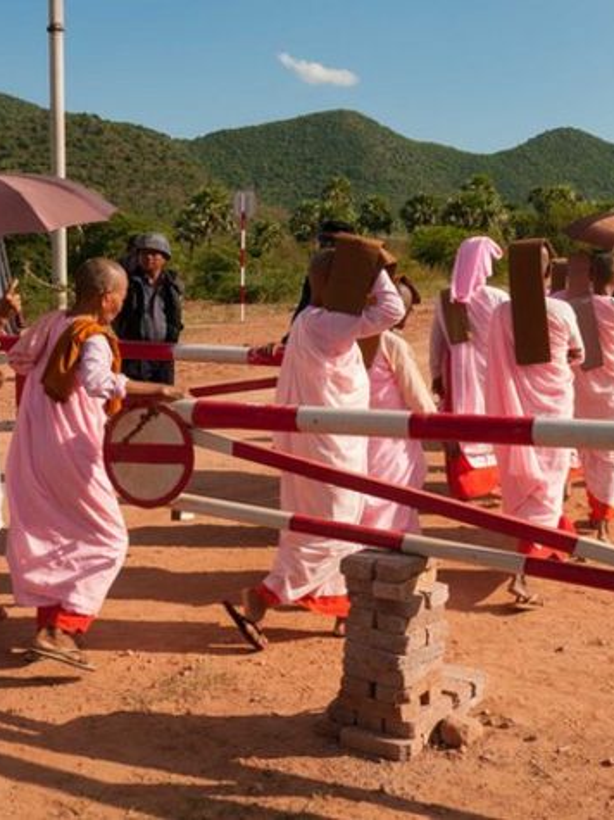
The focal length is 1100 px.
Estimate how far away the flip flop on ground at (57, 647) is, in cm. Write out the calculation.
Edges: (28, 651), (94, 667)
Real size ≈ 27.3 cm
Size in pixels = √((94 − 28)² + (667 − 651)²) = 68 px
Distance from the camera = focal length × real size / size in pixels = 1100 × 27.3 / 68 = 441.6 cm
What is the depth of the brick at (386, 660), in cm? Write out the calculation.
Edges: (342, 659), (443, 661)
Real size ≈ 34.4 cm
Size in pixels = √((443 − 342)² + (661 − 659)²) = 101 px
Distance from the camera = focal length × real size / size in pixels = 1100 × 34.4 / 101 = 374.7 cm
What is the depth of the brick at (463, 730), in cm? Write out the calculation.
Edges: (436, 732), (483, 732)
Real size ≈ 16.5 cm
Size in pixels = 483 − 436 = 47 px
Distance from the camera = focal length × real size / size in pixels = 1100 × 16.5 / 47 = 386.2 cm
